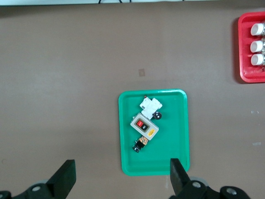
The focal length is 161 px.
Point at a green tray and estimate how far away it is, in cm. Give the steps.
Location: (182, 133)
Endpoints: (152, 90), (156, 175)
Size in the image = sqrt((156 - 152)**2 + (175 - 90)**2) = 85 px
Real size ~ 33.1 cm
Depth = focal length * real size / size in the image = 161 * 33.1 / 85 = 62.7 cm
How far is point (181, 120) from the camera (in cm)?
63.1
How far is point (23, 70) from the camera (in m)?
0.654
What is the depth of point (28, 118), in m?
0.658
